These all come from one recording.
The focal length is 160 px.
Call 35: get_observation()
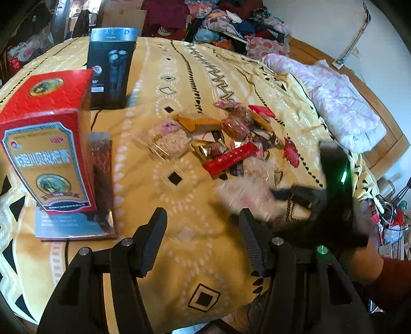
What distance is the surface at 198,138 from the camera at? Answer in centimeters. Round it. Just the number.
31
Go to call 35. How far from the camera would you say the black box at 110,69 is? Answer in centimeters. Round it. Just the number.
22
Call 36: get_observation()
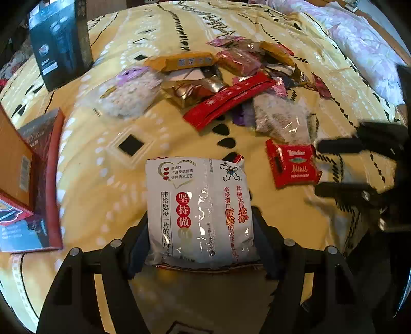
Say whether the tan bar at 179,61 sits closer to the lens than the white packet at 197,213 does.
No.
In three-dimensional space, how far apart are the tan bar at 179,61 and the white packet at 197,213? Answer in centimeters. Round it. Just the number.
19
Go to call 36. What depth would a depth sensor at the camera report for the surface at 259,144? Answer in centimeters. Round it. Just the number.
16
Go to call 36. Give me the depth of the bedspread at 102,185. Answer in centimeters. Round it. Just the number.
12
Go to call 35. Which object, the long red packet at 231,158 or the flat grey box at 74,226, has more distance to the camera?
long red packet
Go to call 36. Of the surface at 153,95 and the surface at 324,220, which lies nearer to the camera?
surface at 324,220
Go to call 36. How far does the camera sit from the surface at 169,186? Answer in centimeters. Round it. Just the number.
9
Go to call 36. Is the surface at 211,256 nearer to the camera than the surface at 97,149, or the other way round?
surface at 211,256
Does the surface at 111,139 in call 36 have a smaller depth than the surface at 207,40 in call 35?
Yes.
